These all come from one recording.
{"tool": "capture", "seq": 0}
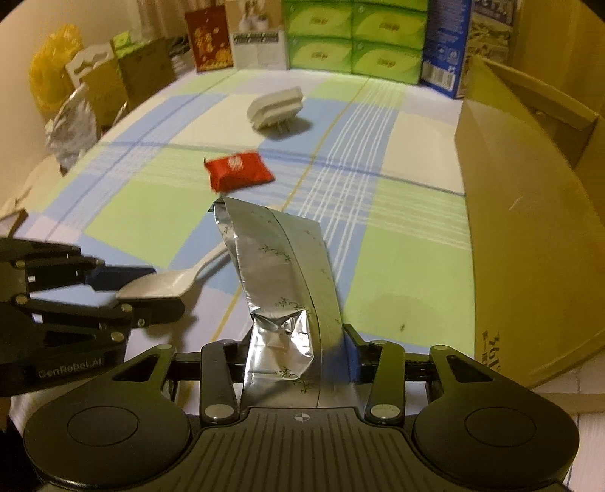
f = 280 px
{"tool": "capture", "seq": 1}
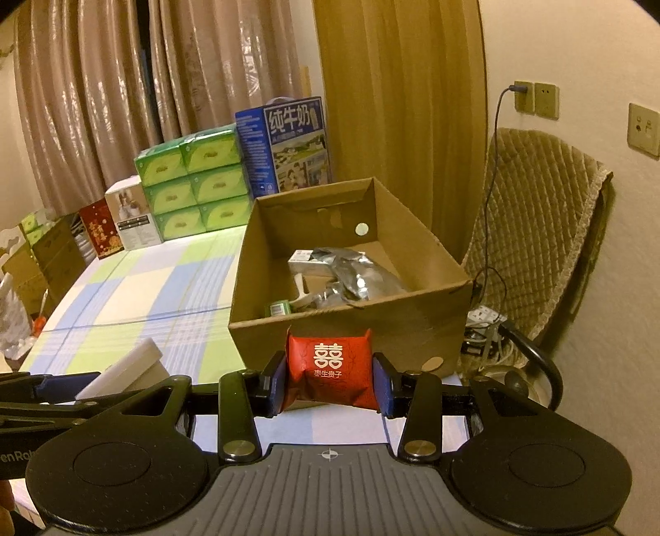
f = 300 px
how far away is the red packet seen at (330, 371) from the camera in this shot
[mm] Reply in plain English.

The camera is 129 millimeters from the red packet seen at (330, 371).

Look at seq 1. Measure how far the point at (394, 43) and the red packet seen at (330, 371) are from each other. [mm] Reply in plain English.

Straight line: 878 millimeters.

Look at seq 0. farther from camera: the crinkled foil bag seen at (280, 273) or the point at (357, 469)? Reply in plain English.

The crinkled foil bag seen at (280, 273) is more distant.

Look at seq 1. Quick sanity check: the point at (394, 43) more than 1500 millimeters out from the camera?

No

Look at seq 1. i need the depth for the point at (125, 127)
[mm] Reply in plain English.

1280 millimeters, roughly.

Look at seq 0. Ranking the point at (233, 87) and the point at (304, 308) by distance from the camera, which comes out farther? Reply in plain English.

the point at (233, 87)

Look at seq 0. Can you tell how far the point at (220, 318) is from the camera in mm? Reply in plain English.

I'd say 194 millimeters.

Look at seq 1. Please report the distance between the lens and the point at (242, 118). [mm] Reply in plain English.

Close to 610 millimeters.

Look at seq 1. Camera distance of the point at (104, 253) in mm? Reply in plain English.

That's 723 millimeters.

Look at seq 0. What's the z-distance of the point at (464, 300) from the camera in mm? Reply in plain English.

It's about 193 millimeters away.

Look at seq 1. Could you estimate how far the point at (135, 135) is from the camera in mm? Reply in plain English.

Estimated at 1314 millimeters.

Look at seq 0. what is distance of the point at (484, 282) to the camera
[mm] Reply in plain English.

Close to 178 millimeters.

